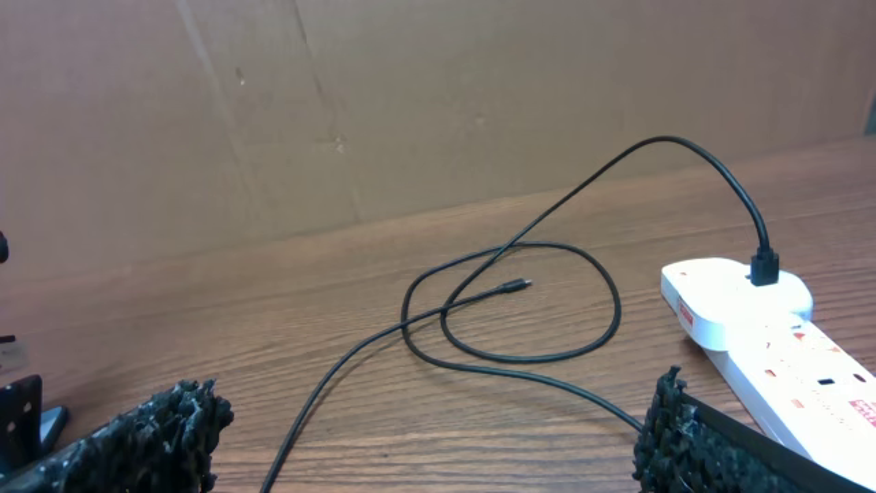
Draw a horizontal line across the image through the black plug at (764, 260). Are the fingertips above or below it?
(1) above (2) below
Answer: 2
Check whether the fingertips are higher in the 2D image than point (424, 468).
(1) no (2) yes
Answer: 2
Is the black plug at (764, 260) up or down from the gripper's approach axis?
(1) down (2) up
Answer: 1
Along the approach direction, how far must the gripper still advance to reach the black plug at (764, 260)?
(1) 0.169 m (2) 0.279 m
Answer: 1
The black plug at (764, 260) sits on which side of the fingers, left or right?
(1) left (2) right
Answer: 2
